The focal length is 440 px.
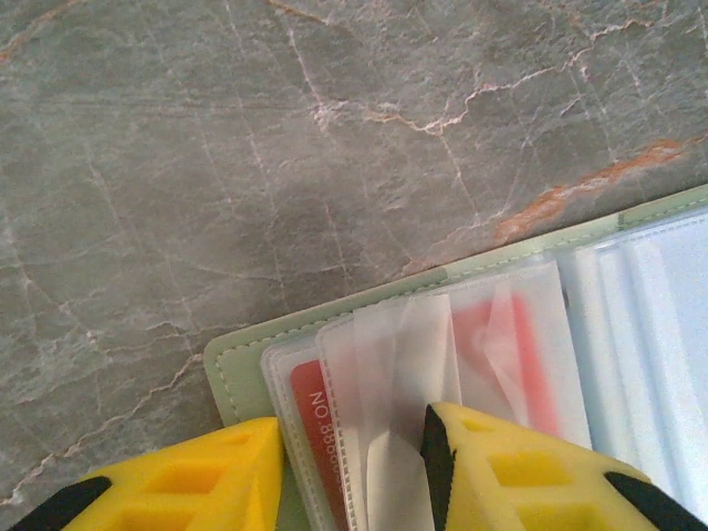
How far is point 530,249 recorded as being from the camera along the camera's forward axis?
10.4cm

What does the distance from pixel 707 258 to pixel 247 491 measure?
0.117 metres

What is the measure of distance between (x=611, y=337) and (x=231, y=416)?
92 mm

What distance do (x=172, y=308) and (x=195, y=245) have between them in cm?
1.5

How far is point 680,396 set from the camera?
108 millimetres

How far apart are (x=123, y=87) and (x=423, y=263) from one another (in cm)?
7.6

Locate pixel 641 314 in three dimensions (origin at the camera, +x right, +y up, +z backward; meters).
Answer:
(0.071, -0.012, -0.105)

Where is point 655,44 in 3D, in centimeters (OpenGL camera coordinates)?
(7.5, 5.4, -10.6)

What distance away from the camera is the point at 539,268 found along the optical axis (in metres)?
0.103

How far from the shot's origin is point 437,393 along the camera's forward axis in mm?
100

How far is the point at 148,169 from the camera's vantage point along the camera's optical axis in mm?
94

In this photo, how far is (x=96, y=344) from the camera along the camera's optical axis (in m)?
0.095

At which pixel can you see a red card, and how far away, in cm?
(313, 412), 9.8 cm

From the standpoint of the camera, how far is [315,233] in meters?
0.099

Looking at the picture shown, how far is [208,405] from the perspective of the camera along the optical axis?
0.323 ft
